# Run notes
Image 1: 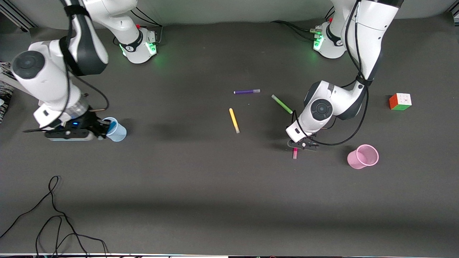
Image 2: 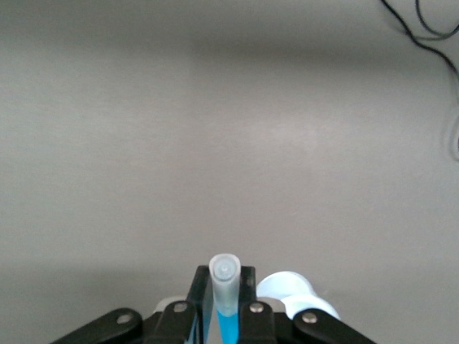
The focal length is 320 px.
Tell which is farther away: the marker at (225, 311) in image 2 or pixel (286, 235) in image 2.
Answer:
Pixel (286, 235) in image 2
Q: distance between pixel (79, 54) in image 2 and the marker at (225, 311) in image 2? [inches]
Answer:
Approx. 15.6 inches
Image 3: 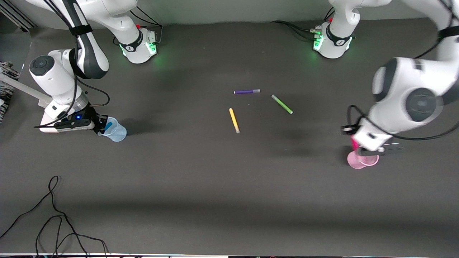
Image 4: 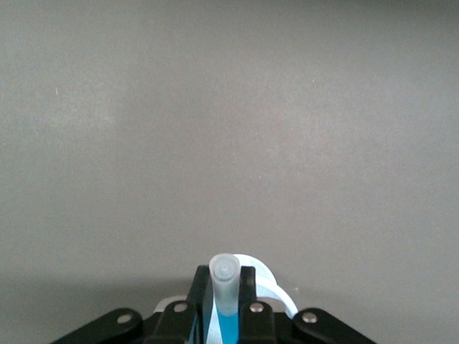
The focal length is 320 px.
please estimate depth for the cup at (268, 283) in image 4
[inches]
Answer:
Approx. 9.8 inches
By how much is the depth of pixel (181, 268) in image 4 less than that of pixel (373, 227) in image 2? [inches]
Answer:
4.9 inches
